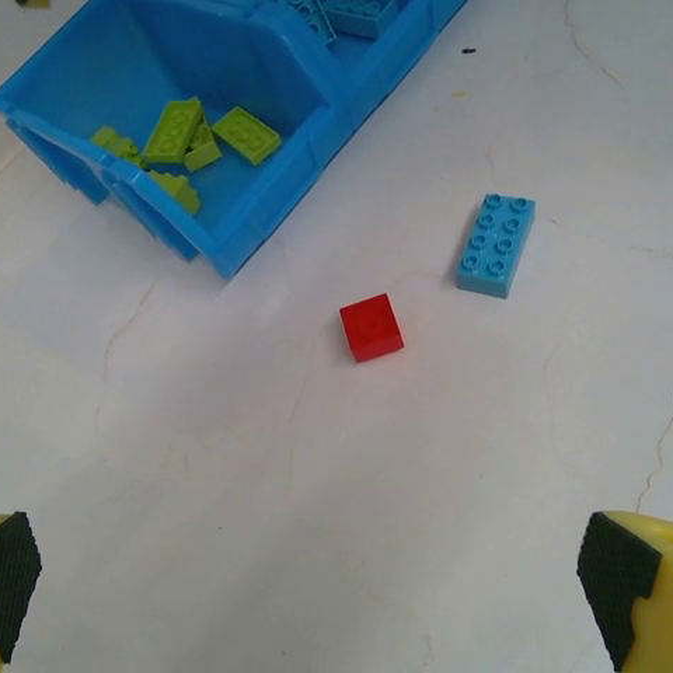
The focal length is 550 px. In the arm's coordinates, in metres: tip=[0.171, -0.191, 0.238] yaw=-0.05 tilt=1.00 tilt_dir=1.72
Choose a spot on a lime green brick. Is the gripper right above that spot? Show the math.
Lime green brick: at (253, 139)
Where the gripper would land: (435, 611)
Gap right in the picture ≈ -0.103 m
Gap up in the picture ≈ 0.353 m
Picture right, in the arm's axes = (cos(yaw), sin(yaw)) = (cos(-0.05), sin(-0.05)) = (0.999, -0.050)
Picture up, in the arm's axes = (-sin(yaw), cos(yaw)) = (0.050, 0.999)
Move = gap right * picture right + gap up * picture up = -0.103 * (0.999, -0.050) + 0.353 * (0.050, 0.999) = (-0.085, 0.358) m
Target = tip + move = (0.171, -0.191) + (-0.085, 0.358) = (0.086, 0.167) m
Distance to move = sqrt((-0.085)^2 + 0.358^2) = 0.368 m
Lined up (within 0.02 m)? 0.368 >= 0.02, so no
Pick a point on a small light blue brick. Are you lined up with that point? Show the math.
Small light blue brick: at (495, 244)
Where the gripper would land: (435, 611)
Gap right in the picture ≈ 0.064 m
Gap up in the picture ≈ 0.200 m
Picture right, in the arm's axes = (cos(yaw), sin(yaw)) = (cos(-0.05), sin(-0.05)) = (0.999, -0.050)
Picture up, in the arm's axes = (-sin(yaw), cos(yaw)) = (0.050, 0.999)
Move = gap right * picture right + gap up * picture up = 0.064 * (0.999, -0.050) + 0.200 * (0.050, 0.999) = (0.074, 0.197) m
Target = tip + move = (0.171, -0.191) + (0.074, 0.197) = (0.245, 0.006) m
Distance to move = sqrt(0.074^2 + 0.197^2) = 0.210 m
Lined up (within 0.02 m)? 0.210 >= 0.02, so no
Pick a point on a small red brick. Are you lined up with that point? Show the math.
Small red brick: at (370, 323)
Where the gripper would land: (435, 611)
Gap right in the picture ≈ -0.017 m
Gap up in the picture ≈ 0.158 m
Picture right, in the arm's axes = (cos(yaw), sin(yaw)) = (cos(-0.05), sin(-0.05)) = (0.999, -0.050)
Picture up, in the arm's axes = (-sin(yaw), cos(yaw)) = (0.050, 0.999)
Move = gap right * picture right + gap up * picture up = -0.017 * (0.999, -0.050) + 0.158 * (0.050, 0.999) = (-0.009, 0.159) m
Target = tip + move = (0.171, -0.191) + (-0.009, 0.159) = (0.162, -0.032) m
Distance to move = sqrt((-0.009)^2 + 0.159^2) = 0.159 m
Lined up (within 0.02 m)? 0.159 >= 0.02, so no
